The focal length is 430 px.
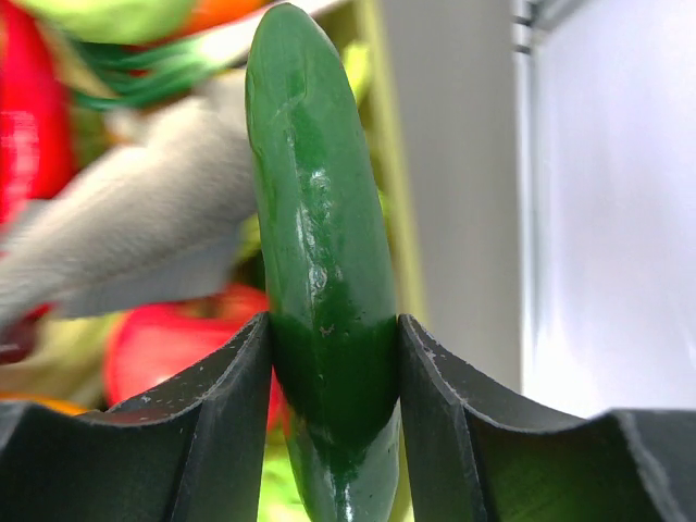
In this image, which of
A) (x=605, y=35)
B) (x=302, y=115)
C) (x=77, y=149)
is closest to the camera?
(x=302, y=115)

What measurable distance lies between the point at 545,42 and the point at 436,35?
0.13 meters

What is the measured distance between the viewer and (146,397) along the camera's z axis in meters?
0.08

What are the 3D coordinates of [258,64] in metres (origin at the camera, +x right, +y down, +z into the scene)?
(-0.026, -0.058, 0.123)

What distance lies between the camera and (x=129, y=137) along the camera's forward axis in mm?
174

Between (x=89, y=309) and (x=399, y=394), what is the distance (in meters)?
0.13

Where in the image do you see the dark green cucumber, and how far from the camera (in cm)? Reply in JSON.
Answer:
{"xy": [321, 218], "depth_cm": 11.9}

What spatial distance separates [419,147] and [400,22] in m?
0.11

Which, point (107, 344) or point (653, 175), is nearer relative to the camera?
point (107, 344)

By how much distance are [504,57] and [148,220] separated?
14.58 inches

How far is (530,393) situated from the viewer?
1.300 feet

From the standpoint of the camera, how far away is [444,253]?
0.38 meters

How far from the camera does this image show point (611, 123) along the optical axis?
1.166ft

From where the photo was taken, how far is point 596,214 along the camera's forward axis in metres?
0.37

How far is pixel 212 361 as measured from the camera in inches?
3.87

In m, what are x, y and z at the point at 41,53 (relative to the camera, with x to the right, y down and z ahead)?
(-0.128, -0.088, 0.176)

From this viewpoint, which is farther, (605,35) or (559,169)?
(559,169)

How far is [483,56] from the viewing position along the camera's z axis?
395 mm
